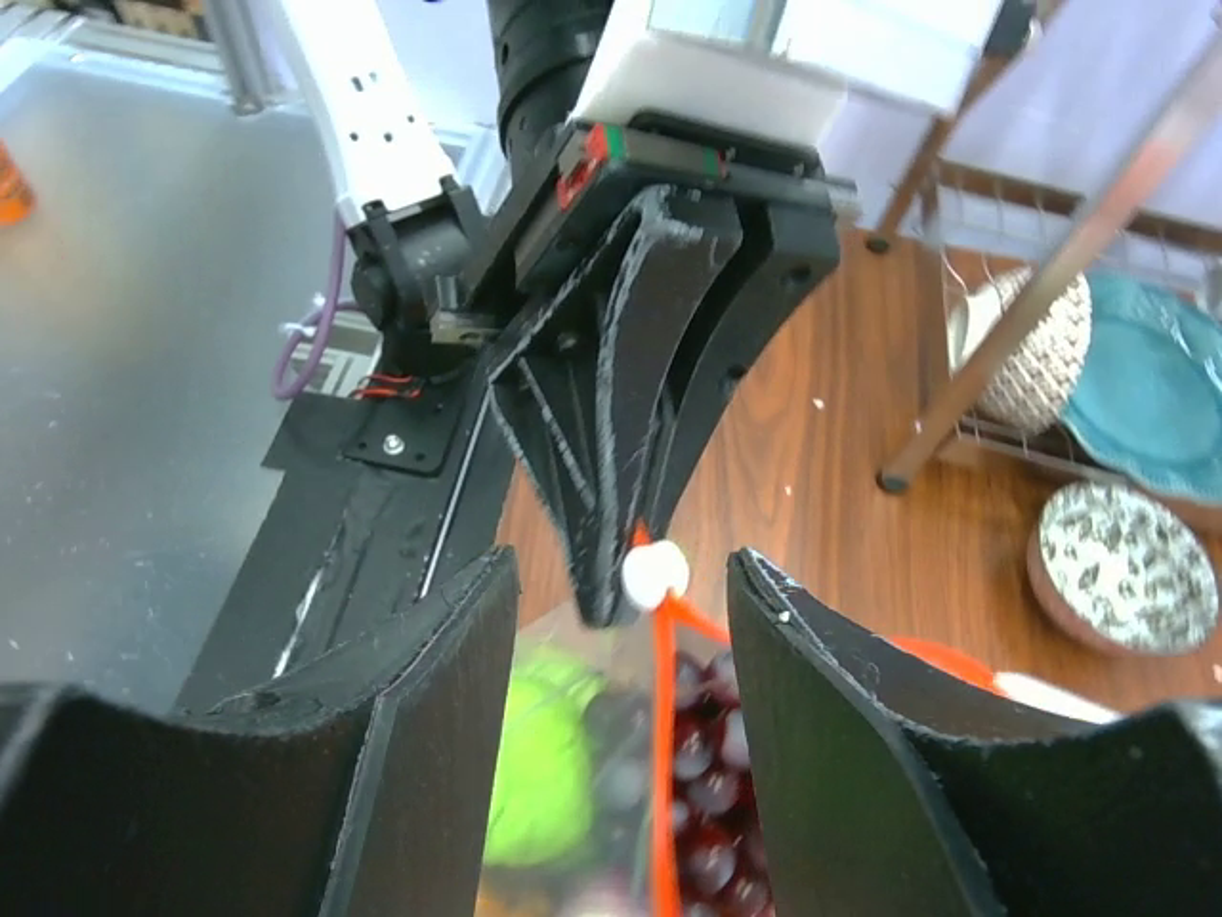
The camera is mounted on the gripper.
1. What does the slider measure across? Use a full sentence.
For the slider, the width is 0.018 m.
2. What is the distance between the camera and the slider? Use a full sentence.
Relative to the camera, the slider sits at a depth of 0.193 m.
